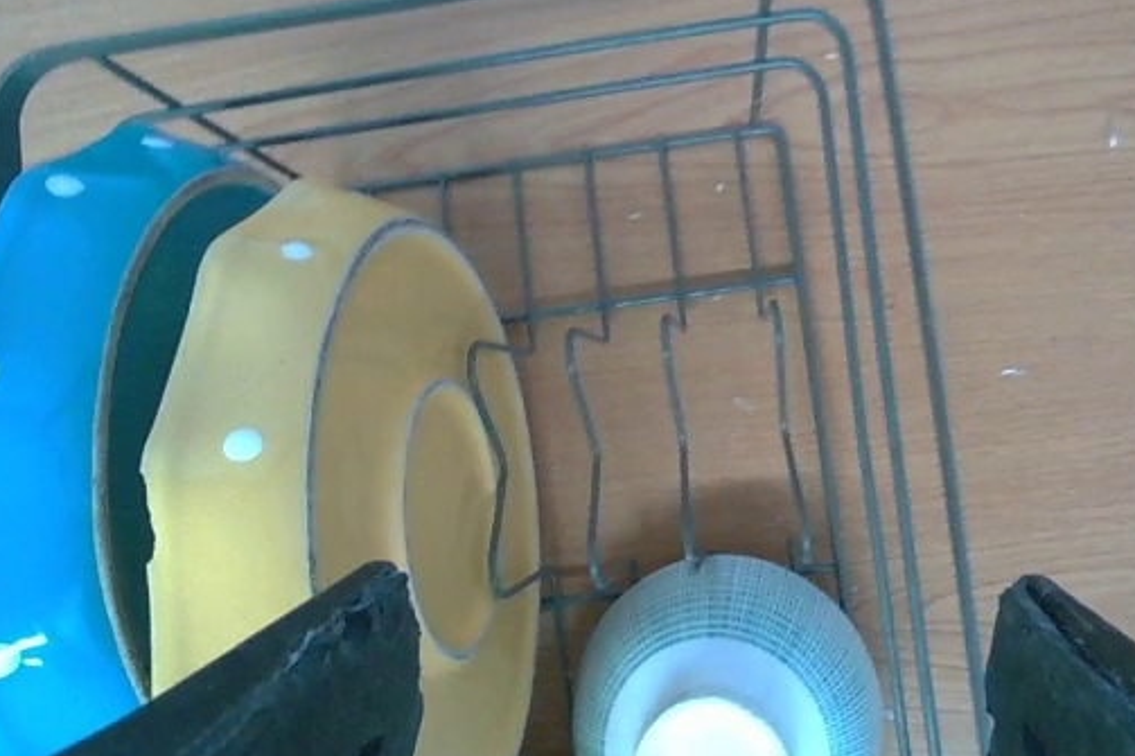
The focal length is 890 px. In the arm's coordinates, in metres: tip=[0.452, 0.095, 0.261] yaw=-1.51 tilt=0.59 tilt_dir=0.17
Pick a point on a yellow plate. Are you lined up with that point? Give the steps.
Yellow plate: pixel (317, 447)
Going straight down, the gripper lands at: (758, 452)
Error right in the image ≈ -0.084 m
Error up in the image ≈ 0.012 m
Image right, in the arm's axes = (cos(yaw), sin(yaw)) = (cos(-1.51), sin(-1.51)) = (0.061, -0.998)
Image up, in the arm's axes = (-sin(yaw), cos(yaw)) = (0.998, 0.061)
Move = error right × image right + error up × image up = -0.084 × (0.061, -0.998) + 0.012 × (0.998, 0.061) = (0.007, 0.085) m
New position = tip + move = (0.452, 0.095) + (0.007, 0.085) = (0.459, 0.180) m
Distance to move = √(0.007² + 0.085²) = 0.085 m
Lined up (within 0.02 m)? 0.085 ≥ 0.02, so no
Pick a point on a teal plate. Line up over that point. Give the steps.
Teal plate: pixel (86, 271)
Going straight down, the gripper lands at: (758, 452)
Error right in the image ≈ -0.138 m
Error up in the image ≈ 0.049 m
Image right, in the arm's axes = (cos(yaw), sin(yaw)) = (cos(-1.51), sin(-1.51)) = (0.061, -0.998)
Image up, in the arm's axes = (-sin(yaw), cos(yaw)) = (0.998, 0.061)
Move = error right × image right + error up × image up = -0.138 × (0.061, -0.998) + 0.049 × (0.998, 0.061) = (0.040, 0.141) m
New position = tip + move = (0.452, 0.095) + (0.040, 0.141) = (0.492, 0.236) m
Distance to move = √(0.040² + 0.141²) = 0.147 m
Lined up before moving (within 0.02 m)? 0.147 ≥ 0.02, so no
